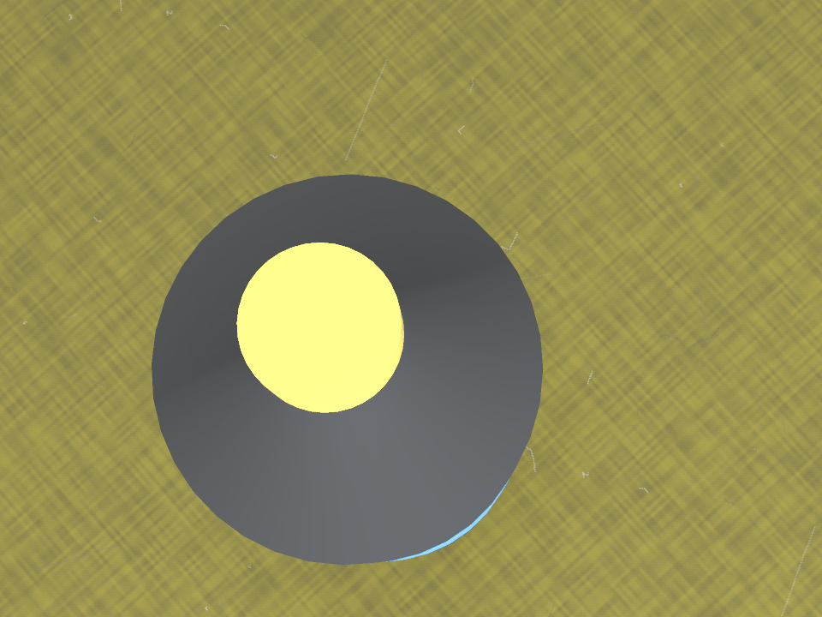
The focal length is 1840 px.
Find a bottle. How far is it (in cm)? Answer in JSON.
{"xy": [348, 370], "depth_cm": 33.3}
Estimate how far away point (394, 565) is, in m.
0.636
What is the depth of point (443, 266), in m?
0.385
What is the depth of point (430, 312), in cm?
36.9
